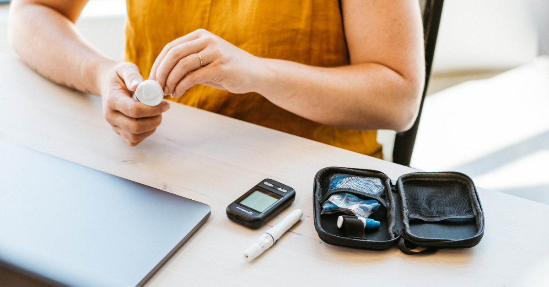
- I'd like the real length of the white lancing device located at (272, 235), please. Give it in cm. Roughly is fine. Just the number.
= 9
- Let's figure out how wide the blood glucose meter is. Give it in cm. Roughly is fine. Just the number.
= 5
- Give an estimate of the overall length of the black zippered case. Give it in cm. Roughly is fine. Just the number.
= 22
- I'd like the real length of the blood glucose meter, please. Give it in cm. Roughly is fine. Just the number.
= 9
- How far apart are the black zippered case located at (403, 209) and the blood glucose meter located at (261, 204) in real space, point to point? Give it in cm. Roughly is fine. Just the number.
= 18
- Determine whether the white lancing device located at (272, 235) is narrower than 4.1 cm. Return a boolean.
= True
